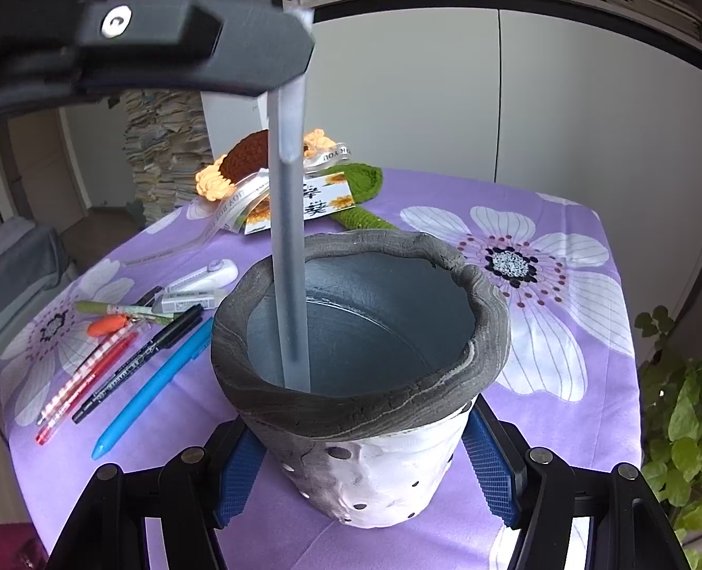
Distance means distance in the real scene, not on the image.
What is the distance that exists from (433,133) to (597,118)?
0.340 meters

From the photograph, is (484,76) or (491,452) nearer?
(491,452)

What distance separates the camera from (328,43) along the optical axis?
569 millimetres

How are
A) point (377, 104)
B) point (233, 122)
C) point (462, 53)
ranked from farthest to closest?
point (233, 122)
point (377, 104)
point (462, 53)

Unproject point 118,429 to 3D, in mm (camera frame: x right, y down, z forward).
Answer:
(-145, 85, 145)

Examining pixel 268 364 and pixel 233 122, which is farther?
pixel 233 122

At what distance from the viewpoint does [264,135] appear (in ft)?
1.315

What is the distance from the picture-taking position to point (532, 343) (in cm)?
17.9

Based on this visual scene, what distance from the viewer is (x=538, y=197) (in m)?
0.367

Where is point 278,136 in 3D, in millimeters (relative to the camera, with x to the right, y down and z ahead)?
(-16, -33, 64)

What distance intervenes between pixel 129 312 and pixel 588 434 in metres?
0.331

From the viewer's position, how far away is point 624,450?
0.348ft

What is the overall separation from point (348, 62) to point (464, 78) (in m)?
0.251

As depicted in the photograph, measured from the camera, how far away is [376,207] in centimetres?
35.8

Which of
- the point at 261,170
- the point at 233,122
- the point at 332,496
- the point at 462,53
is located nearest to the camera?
the point at 332,496

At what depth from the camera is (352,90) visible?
62.0 centimetres

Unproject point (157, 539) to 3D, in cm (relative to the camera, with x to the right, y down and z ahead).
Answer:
(-9.8, 12.1, 9.9)

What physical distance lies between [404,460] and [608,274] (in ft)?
0.902

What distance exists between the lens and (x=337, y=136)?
27.83 inches

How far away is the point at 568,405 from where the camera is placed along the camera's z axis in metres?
0.139

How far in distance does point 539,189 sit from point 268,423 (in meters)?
0.668

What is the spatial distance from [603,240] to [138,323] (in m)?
0.459

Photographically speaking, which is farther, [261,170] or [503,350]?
[261,170]
